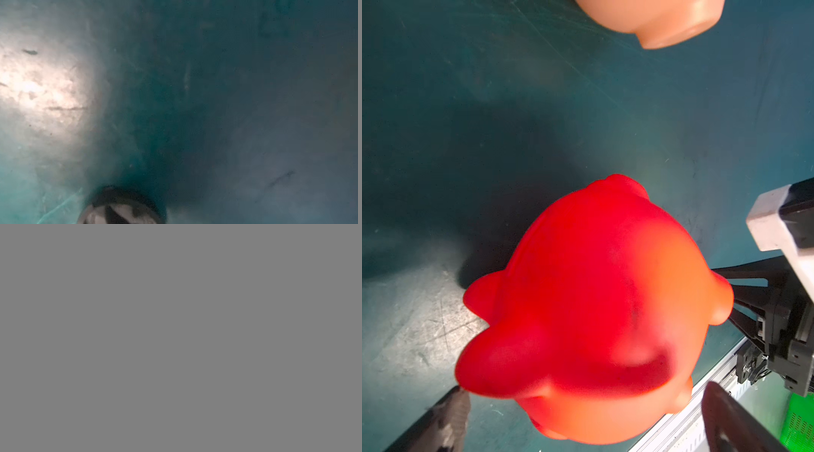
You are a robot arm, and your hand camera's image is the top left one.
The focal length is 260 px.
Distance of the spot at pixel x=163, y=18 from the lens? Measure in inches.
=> approximately 3.1 in
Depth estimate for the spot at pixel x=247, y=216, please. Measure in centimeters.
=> approximately 11.3 cm
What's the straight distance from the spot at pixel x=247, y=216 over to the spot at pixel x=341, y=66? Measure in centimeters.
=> approximately 5.8 cm
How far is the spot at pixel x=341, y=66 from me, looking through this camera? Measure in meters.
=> approximately 0.093 m
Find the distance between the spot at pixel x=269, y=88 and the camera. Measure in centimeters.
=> approximately 9.2 cm
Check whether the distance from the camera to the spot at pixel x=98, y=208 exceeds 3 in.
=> yes
